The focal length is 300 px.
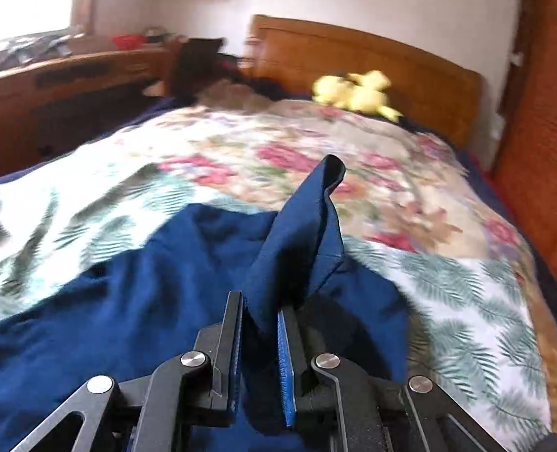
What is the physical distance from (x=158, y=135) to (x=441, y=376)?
3.334 ft

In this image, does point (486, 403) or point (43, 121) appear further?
point (43, 121)

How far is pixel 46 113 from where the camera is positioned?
99.7 cm

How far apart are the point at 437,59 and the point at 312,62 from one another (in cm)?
75.8

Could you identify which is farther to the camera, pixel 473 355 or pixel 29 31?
pixel 29 31

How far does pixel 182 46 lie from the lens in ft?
3.59

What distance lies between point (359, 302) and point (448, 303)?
18.8 centimetres

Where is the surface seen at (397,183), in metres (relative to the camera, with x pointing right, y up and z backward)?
(0.388, 0.137, -0.933)

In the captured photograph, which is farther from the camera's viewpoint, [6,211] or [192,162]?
[192,162]

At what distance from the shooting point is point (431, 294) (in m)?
0.50

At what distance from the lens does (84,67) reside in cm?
111.3

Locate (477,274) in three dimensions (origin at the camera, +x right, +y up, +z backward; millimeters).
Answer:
(412, -100, -524)

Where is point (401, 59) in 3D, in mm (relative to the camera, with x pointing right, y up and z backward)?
(724, 947, -1462)

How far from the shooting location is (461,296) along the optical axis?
492mm

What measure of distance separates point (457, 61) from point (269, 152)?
141.8 centimetres

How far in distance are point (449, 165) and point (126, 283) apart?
1361 mm

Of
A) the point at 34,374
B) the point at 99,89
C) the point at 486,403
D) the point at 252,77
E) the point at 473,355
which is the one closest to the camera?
the point at 34,374

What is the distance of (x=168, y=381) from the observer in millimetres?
62

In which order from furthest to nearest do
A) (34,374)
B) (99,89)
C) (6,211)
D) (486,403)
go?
1. (99,89)
2. (6,211)
3. (486,403)
4. (34,374)

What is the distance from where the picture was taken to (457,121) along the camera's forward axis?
1488 millimetres

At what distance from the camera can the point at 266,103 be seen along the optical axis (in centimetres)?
145.8

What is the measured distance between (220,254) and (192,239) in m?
0.05

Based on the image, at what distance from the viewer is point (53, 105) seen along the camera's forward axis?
1017 millimetres
